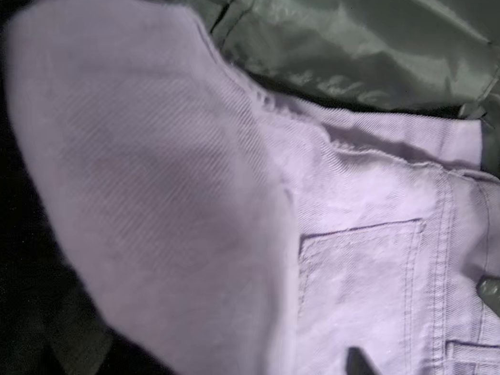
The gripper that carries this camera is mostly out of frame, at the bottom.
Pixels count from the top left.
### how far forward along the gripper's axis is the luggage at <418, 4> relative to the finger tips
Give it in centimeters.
Around 15.0 centimeters forward.

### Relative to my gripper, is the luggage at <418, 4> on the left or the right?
Looks like right.

